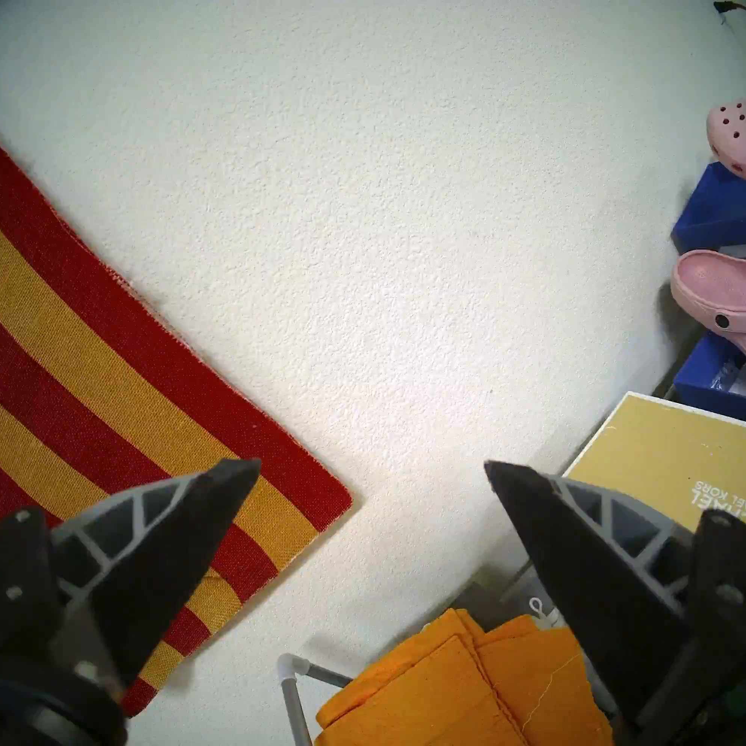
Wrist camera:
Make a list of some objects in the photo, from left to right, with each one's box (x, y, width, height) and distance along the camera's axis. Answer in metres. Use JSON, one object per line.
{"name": "grey metal tube frame", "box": [277, 653, 75, 93], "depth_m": 0.299}
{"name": "orange cloth", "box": [315, 609, 298, 137], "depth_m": 0.239}

